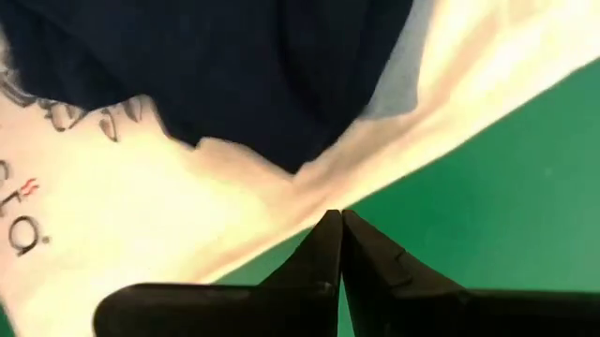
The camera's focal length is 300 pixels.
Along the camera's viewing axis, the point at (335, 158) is 6 inches out.
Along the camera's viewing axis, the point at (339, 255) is 3 inches out.
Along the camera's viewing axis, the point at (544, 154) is 5 inches out.
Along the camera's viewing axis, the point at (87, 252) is 6 inches out.
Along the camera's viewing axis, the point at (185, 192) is 6 inches out.
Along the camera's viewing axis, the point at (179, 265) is 6 inches out.
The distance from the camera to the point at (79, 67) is 5 inches.
